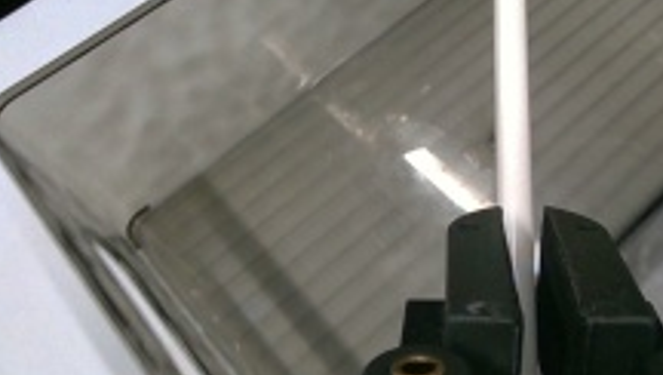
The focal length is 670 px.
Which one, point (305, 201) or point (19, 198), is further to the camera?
point (19, 198)

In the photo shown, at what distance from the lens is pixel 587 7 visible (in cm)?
27.2

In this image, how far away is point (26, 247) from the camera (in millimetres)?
281

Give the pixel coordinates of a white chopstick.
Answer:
(511,75)

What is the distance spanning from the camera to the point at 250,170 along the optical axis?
0.892 ft

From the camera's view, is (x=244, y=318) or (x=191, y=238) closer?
(x=244, y=318)

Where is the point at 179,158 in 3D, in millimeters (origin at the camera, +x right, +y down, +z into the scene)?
(-55, -11, 267)

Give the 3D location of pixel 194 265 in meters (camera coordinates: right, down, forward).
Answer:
(-0.049, 0.029, 0.258)

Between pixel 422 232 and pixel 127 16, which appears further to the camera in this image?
pixel 422 232

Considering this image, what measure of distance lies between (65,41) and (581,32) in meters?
0.230

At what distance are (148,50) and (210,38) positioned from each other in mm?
22

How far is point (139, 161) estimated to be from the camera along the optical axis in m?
0.257

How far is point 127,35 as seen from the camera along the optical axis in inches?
8.64

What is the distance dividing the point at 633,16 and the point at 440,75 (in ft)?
0.281

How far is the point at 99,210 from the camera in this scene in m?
0.251

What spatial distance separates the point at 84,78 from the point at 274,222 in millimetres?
80

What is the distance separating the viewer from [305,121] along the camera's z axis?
277 mm

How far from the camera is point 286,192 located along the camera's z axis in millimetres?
264
